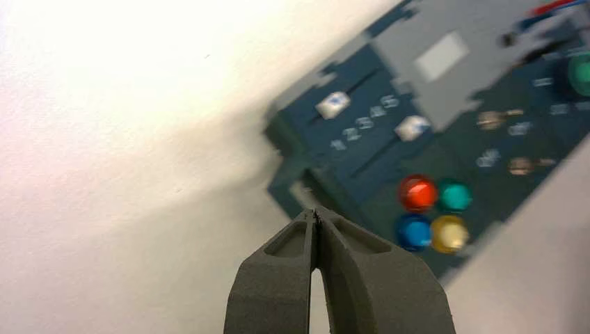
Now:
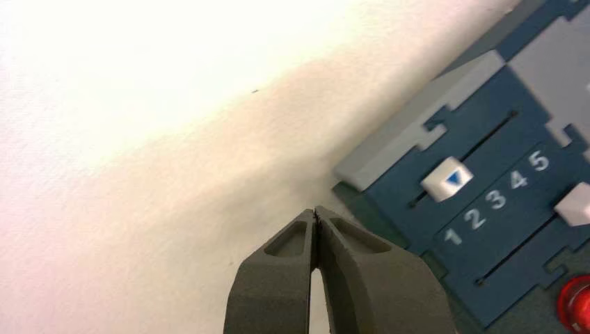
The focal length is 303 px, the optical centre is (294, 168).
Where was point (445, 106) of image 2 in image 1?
[334, 62]
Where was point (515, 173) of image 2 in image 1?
[375, 107]
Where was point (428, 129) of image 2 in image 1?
[323, 75]
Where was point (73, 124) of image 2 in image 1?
[42, 67]
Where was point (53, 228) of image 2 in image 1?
[14, 155]
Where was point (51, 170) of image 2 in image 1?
[16, 104]
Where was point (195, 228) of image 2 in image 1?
[149, 161]
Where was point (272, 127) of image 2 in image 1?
[218, 85]
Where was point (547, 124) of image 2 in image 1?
[394, 79]
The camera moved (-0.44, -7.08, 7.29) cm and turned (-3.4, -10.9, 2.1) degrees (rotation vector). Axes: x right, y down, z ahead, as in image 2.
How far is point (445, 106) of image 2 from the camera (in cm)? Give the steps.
Same point in image 1: (334, 62)
Lens distortion: small
Without the rotation = (334, 62) rotated by (3.4, 10.9, -2.1) degrees = (392, 33)
Parallax in y = 33 - 106 = -73 px
Pixels from centre = 33 - 168 = -135 px
Depth = (focal length * move down - pixels from centre * move ahead) / parallax = (303 * (-7.08) - (-135) * 7.29) / (-73) = (-2145.24 - (-984.15)) / (-73) = -1161.09 / (-73) = 15.9 cm
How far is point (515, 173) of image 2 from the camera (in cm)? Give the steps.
Same point in image 1: (375, 107)
Lens distortion: small
Without the rotation = (375, 107) rotated by (3.4, 10.9, -2.1) degrees = (440, 78)
Parallax in y = 78 - 173 = -95 px
Pixels from centre = 78 - 168 = -90 px
Depth = (focal length * move down - pixels from centre * move ahead) / parallax = (303 * (-7.08) - (-90) * 7.29) / (-95) = (-2145.24 - (-656.1)) / (-95) = -1489.14 / (-95) = 15.7 cm
